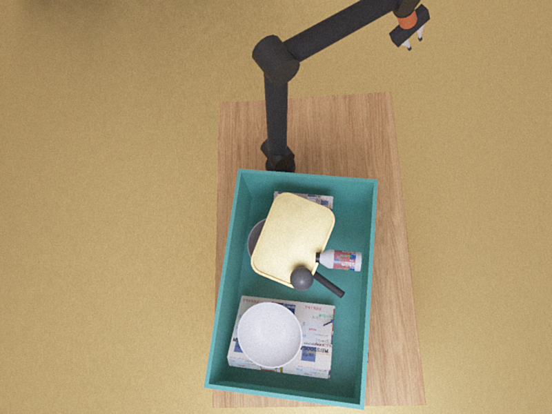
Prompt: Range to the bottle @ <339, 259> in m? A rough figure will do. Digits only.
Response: 1.3

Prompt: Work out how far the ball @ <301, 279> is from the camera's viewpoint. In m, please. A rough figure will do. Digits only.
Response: 1.3

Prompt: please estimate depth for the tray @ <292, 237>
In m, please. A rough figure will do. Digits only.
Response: 1.3

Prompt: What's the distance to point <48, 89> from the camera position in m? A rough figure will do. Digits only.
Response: 2.6

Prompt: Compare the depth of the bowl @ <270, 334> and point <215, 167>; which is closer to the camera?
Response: bowl @ <270, 334>

